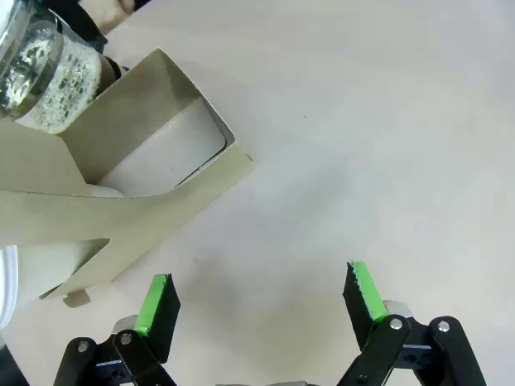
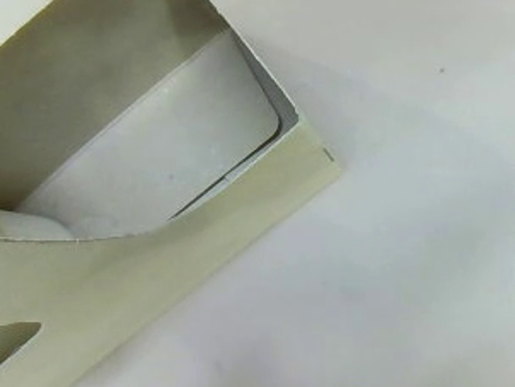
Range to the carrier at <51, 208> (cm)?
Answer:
28 centimetres
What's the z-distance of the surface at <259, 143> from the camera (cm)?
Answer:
25 centimetres
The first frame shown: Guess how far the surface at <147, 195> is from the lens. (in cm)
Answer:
26 centimetres
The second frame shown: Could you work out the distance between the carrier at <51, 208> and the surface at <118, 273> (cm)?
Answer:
11 centimetres
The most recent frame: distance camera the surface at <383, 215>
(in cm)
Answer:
24 centimetres
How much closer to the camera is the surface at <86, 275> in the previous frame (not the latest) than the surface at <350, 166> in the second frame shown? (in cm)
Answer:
5 centimetres
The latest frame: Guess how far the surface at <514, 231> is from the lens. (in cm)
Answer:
22 centimetres
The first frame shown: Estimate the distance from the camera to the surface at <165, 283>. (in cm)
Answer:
12 centimetres
